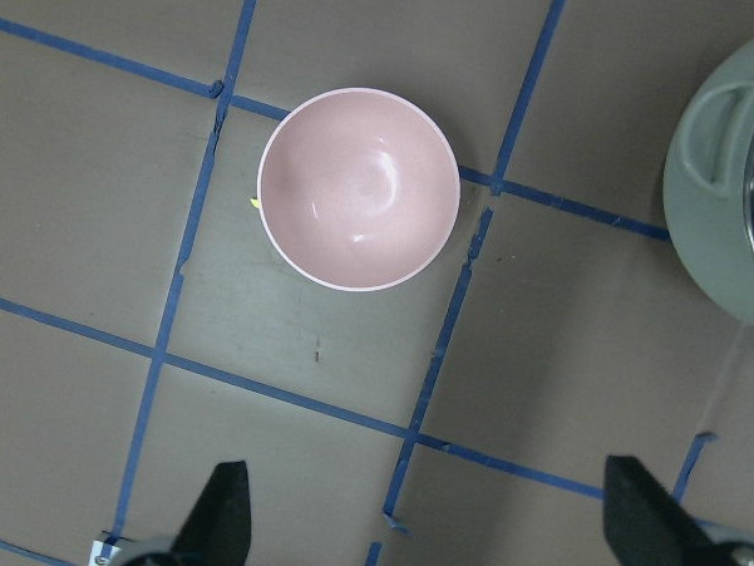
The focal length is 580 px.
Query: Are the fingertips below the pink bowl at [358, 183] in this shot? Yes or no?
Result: Yes.
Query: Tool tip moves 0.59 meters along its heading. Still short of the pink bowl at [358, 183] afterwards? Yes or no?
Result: No.
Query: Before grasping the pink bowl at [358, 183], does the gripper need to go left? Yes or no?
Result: Yes.
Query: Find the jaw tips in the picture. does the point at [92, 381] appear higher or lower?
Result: Higher.
